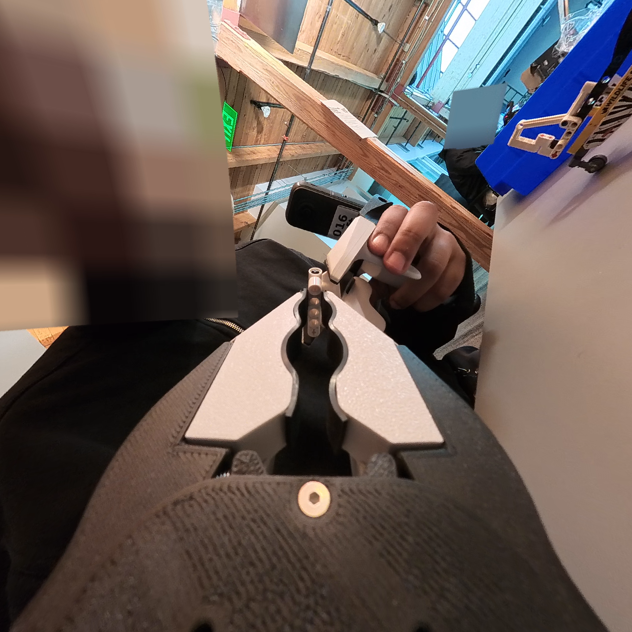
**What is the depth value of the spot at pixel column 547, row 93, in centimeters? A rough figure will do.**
Looks like 37 cm.

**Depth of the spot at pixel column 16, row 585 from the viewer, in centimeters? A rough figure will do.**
Somewhere near 16 cm.

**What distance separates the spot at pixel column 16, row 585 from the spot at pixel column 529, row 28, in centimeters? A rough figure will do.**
About 724 cm, straight-line.

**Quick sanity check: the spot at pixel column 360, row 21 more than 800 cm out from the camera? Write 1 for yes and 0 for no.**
0

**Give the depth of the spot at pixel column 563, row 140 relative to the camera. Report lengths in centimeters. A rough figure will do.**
27 cm or so.

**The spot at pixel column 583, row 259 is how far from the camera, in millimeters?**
The spot at pixel column 583, row 259 sits about 186 mm away.

